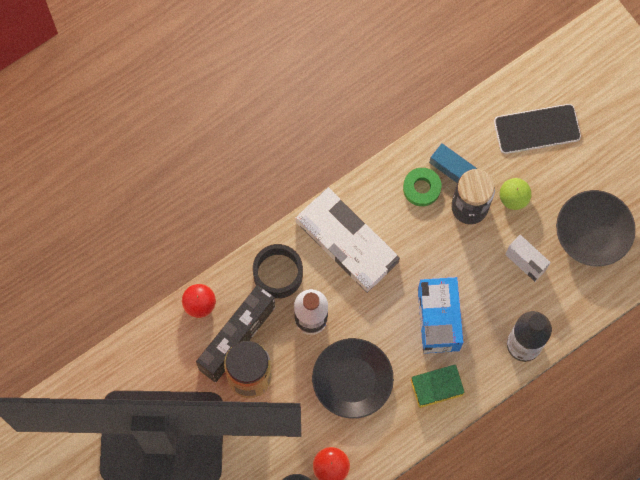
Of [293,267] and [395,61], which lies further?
[395,61]

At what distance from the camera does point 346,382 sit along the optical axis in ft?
10.266

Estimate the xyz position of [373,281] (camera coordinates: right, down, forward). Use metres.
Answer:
(0.098, 0.076, 3.146)

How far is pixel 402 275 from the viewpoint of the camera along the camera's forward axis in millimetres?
3187

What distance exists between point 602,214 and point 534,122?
0.219 metres

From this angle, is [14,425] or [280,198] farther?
[280,198]

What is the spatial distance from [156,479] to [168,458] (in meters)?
0.043

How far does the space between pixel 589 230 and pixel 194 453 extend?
84.4cm

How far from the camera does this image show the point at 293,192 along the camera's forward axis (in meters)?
3.916

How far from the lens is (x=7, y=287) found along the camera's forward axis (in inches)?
151.73

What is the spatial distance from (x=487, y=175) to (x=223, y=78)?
106.9 cm

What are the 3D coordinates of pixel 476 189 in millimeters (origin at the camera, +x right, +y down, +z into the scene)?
(283, -91, 3089)

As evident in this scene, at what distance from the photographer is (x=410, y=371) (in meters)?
3.139

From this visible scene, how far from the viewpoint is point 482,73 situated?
13.107 feet

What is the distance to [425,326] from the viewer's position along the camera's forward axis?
3082 mm

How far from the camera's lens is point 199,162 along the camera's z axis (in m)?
3.934

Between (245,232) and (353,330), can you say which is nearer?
(353,330)
